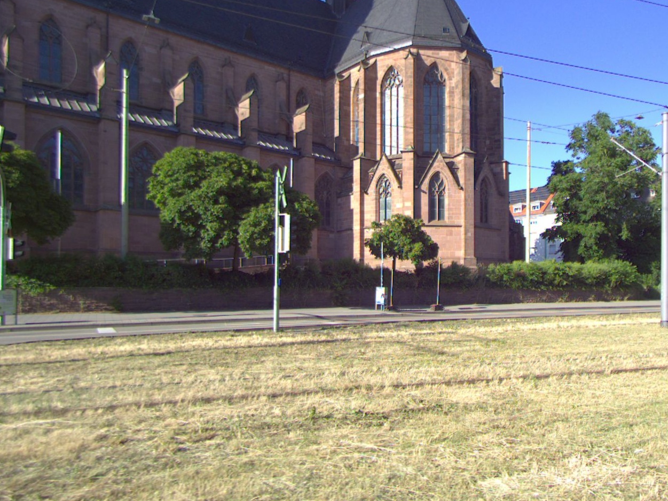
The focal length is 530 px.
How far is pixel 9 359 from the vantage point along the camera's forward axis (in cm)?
1075

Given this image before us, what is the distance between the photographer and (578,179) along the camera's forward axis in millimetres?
46480

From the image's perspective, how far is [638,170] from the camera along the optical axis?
4350 centimetres

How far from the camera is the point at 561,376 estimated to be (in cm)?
730

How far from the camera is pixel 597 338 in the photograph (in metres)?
12.0

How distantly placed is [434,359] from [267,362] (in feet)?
9.75

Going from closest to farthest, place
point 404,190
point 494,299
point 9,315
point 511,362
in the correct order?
point 511,362, point 9,315, point 494,299, point 404,190

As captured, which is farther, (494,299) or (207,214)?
(494,299)

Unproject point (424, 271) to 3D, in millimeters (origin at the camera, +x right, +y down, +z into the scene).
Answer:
(5981, 1309, 34119)

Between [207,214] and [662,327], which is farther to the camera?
[207,214]

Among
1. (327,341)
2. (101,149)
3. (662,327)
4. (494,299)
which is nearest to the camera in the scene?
(327,341)

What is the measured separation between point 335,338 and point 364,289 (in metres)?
19.2

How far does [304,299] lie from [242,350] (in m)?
19.6

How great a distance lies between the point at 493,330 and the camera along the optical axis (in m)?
13.9

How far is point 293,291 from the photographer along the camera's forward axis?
3044cm

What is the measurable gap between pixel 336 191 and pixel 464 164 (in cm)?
1199

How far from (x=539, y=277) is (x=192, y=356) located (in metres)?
33.0

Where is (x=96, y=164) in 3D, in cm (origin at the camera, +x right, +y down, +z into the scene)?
(-1526, -534, 3704)

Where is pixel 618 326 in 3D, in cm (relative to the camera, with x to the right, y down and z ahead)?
(829, 212, 1431)

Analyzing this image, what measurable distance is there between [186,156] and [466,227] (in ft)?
76.1

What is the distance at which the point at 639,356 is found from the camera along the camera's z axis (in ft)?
29.5

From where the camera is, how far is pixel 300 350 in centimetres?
1110

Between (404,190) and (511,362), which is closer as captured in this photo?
(511,362)
